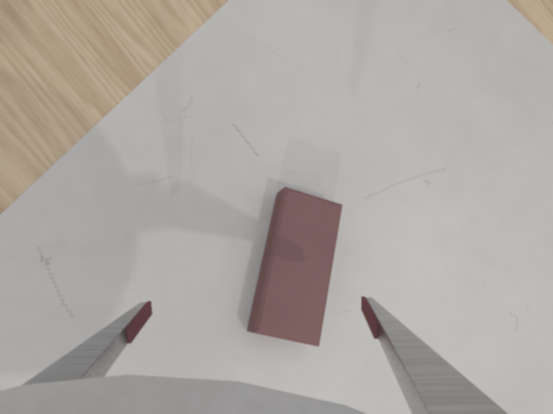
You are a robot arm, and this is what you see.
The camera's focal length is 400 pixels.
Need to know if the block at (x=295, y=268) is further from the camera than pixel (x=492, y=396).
No
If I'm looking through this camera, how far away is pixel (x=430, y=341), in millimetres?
About 186 mm
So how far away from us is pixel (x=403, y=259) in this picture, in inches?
About 7.5 in
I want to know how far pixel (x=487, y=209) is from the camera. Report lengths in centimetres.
About 21.4 cm
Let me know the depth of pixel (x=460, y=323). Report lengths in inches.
About 7.6 in
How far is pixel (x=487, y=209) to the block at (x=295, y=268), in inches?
About 4.7 in
